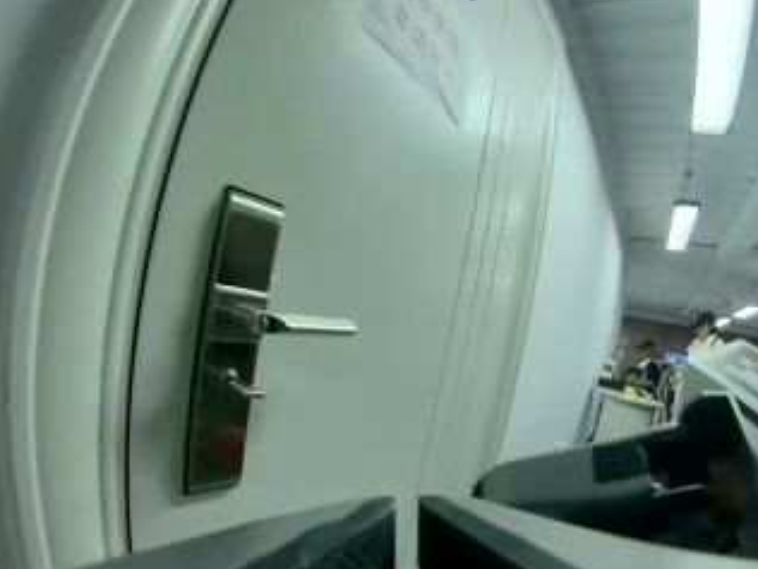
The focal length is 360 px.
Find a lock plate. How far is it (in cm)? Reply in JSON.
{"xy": [229, 344], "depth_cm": 34.6}
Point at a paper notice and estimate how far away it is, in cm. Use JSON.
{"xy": [423, 8], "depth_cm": 47.9}
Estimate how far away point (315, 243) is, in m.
0.424
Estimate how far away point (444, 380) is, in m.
0.736
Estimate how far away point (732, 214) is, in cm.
240.7
